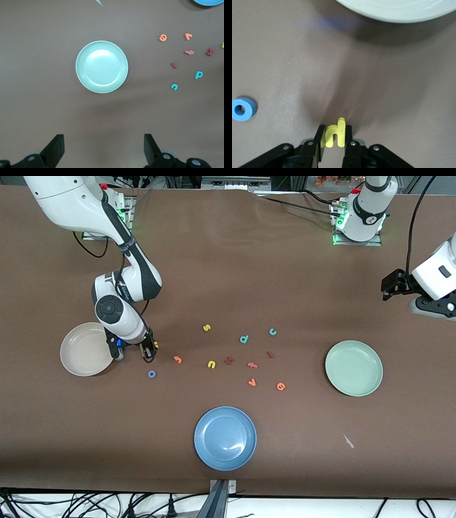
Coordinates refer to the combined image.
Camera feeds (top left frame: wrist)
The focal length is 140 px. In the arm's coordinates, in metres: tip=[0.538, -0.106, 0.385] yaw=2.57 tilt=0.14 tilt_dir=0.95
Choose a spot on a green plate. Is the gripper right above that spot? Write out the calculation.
Green plate: pixel (101, 66)
Spot straight below the gripper: (110, 78)
Error right in the picture ≈ -0.034 m
Error up in the picture ≈ 0.049 m
Picture right, in the arm's axes = (cos(yaw), sin(yaw)) = (cos(2.57), sin(2.57)) = (-0.841, 0.541)
Picture up, in the arm's axes = (-sin(yaw), cos(yaw)) = (-0.541, -0.841)
Move = error right · picture right + error up · picture up = -0.034 · (-0.841, 0.541) + 0.049 · (-0.541, -0.841) = (0.002, -0.060) m
Target = tip + move = (0.538, -0.106) + (0.002, -0.060) = (0.540, -0.166) m
Length of the move = √(0.002² + (-0.060)²) = 0.060 m
Lined up (within 0.02 m)? 0.060 ≥ 0.02, so no
